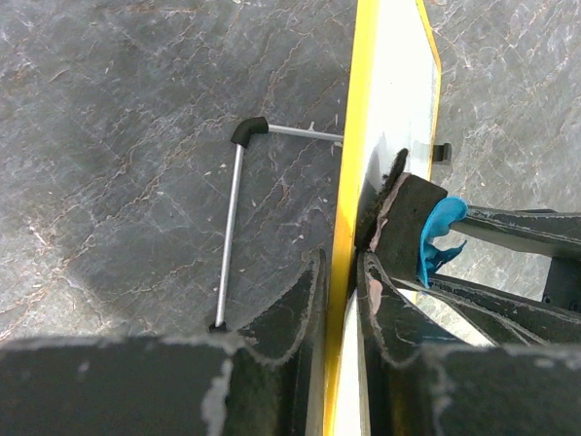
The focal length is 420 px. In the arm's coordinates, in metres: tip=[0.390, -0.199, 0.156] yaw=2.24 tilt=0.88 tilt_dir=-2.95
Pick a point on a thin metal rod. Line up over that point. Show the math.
Thin metal rod: pixel (238, 151)
Where the gripper would land: (234, 208)
Offset right in the image ≈ 0.004 m
Offset up in the image ≈ 0.038 m
Image right, in the arm's axes = (cos(yaw), sin(yaw)) = (cos(2.24), sin(2.24)) = (-0.620, 0.784)
Image up, in the arm's axes = (-sin(yaw), cos(yaw)) = (-0.784, -0.620)
Move = offset right × image right + offset up × image up = 0.004 × (-0.620, 0.784) + 0.038 × (-0.784, -0.620) = (-0.032, -0.020) m
Goal = tip + move = (0.390, -0.199) + (-0.032, -0.020) = (0.358, -0.219) m
Distance to move = √((-0.032)² + (-0.020)²) = 0.038 m
Lined up before the move (within 0.02 m)? 0.038 ≥ 0.02, so no
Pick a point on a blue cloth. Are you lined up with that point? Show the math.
Blue cloth: pixel (448, 212)
Where the gripper would land: (234, 208)
Offset right in the image ≈ 0.029 m
Offset up in the image ≈ 0.017 m
Image right, in the arm's axes = (cos(yaw), sin(yaw)) = (cos(2.24), sin(2.24)) = (-0.620, 0.784)
Image up, in the arm's axes = (-sin(yaw), cos(yaw)) = (-0.784, -0.620)
Move = offset right × image right + offset up × image up = 0.029 × (-0.620, 0.784) + 0.017 × (-0.784, -0.620) = (-0.031, 0.012) m
Goal = tip + move = (0.390, -0.199) + (-0.031, 0.012) = (0.359, -0.187) m
Distance to move = √((-0.031)² + 0.012²) = 0.033 m
Lined up (within 0.02 m)? 0.033 ≥ 0.02, so no
